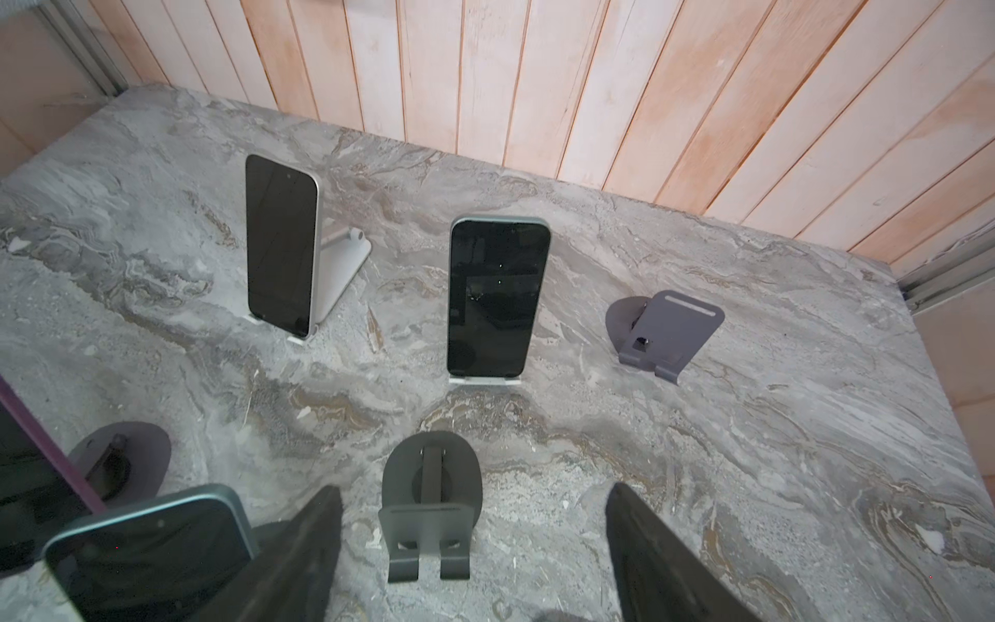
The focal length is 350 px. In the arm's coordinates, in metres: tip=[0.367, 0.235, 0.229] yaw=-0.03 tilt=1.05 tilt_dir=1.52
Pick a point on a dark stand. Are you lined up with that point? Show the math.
Dark stand: pixel (433, 484)
Where the gripper would land if lowered vertically: (460, 530)
Error right in the picture: about -0.021 m
Error up in the picture: about 0.029 m
Picture right, in the arm's axes = (cos(yaw), sin(yaw)) = (cos(-0.03), sin(-0.03)) = (1.000, -0.030)
Picture up, in the arm's axes = (-sin(yaw), cos(yaw)) = (0.030, 1.000)
Move = error right * picture right + error up * picture up = -0.021 * (1.000, -0.030) + 0.029 * (0.030, 1.000) = (-0.020, 0.030) m
Goal = tip + move = (0.367, 0.235) + (-0.020, 0.030) = (0.347, 0.265) m
Distance to move = sqrt((-0.020)^2 + 0.030^2) = 0.036 m
Lined up (within 0.02 m)? 0.036 >= 0.02, so no
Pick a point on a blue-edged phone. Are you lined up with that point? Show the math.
Blue-edged phone: pixel (140, 562)
Where the gripper would land if lowered vertically: (460, 530)
Error right in the picture: about -0.144 m
Error up in the picture: about -0.014 m
Picture right, in the arm's axes = (cos(yaw), sin(yaw)) = (cos(-0.03), sin(-0.03)) = (1.000, -0.030)
Picture up, in the arm's axes = (-sin(yaw), cos(yaw)) = (0.030, 1.000)
Move = error right * picture right + error up * picture up = -0.144 * (1.000, -0.030) + (-0.014) * (0.030, 1.000) = (-0.144, -0.010) m
Goal = tip + move = (0.367, 0.235) + (-0.144, -0.010) = (0.223, 0.225) m
Distance to move = sqrt((-0.144)^2 + (-0.010)^2) = 0.144 m
Lined up (within 0.02 m)? 0.144 >= 0.02, so no
